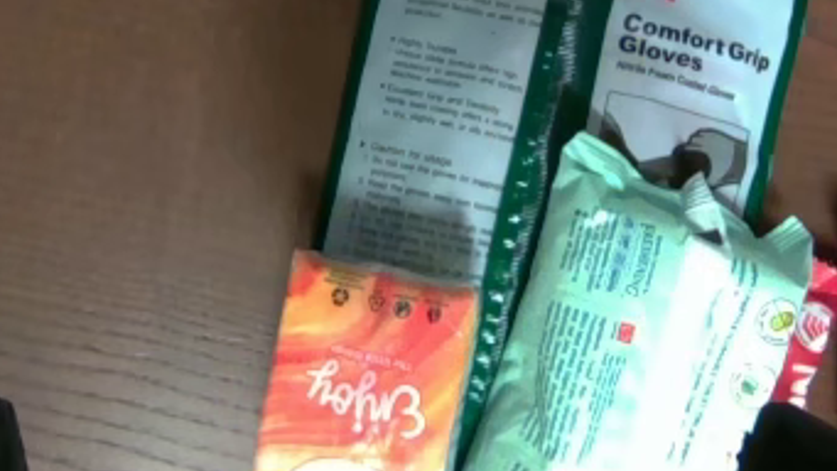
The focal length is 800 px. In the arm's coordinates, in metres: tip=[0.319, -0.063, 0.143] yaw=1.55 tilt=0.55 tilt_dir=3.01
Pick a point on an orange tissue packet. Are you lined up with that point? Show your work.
Orange tissue packet: pixel (362, 405)
Spot straight below the gripper: (342, 335)
Gap right in the image ≈ 0.005 m
Gap up in the image ≈ -0.018 m
Image right, in the arm's axes = (cos(yaw), sin(yaw)) = (cos(1.55), sin(1.55)) = (0.021, 1.000)
Image up, in the arm's axes = (-sin(yaw), cos(yaw)) = (-1.000, 0.021)
Move = gap right × image right + gap up × image up = 0.005 × (0.021, 1.000) + (-0.018) × (-1.000, 0.021) = (0.018, 0.005) m
Target = tip + move = (0.319, -0.063) + (0.018, 0.005) = (0.337, -0.058) m
Distance to move = √(0.018² + 0.005²) = 0.019 m
Lined up (within 0.02 m)? 0.019 < 0.02, so yes
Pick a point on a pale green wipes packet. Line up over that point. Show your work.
Pale green wipes packet: pixel (661, 298)
Spot straight below the gripper: (342, 335)
Gap right in the image ≈ 0.087 m
Gap up in the image ≈ 0.010 m
Image right, in the arm's axes = (cos(yaw), sin(yaw)) = (cos(1.55), sin(1.55)) = (0.021, 1.000)
Image up, in the arm's axes = (-sin(yaw), cos(yaw)) = (-1.000, 0.021)
Move = gap right × image right + gap up × image up = 0.087 × (0.021, 1.000) + 0.010 × (-1.000, 0.021) = (-0.008, 0.087) m
Target = tip + move = (0.319, -0.063) + (-0.008, 0.087) = (0.311, 0.024) m
Distance to move = √((-0.008)² + 0.087²) = 0.087 m
Already lined up (within 0.02 m)? 0.087 ≥ 0.02, so no
